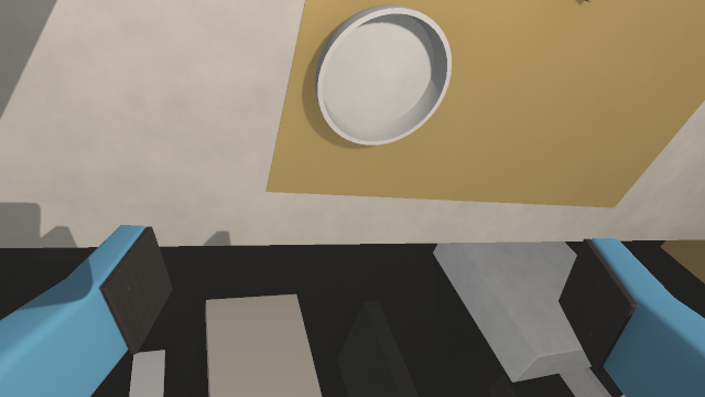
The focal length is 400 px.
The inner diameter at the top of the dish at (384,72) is 0.10 metres.
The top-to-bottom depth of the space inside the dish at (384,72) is 0.02 metres.
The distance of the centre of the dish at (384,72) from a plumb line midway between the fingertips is 0.11 metres.
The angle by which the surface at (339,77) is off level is 0 deg.
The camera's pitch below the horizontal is 46 deg.
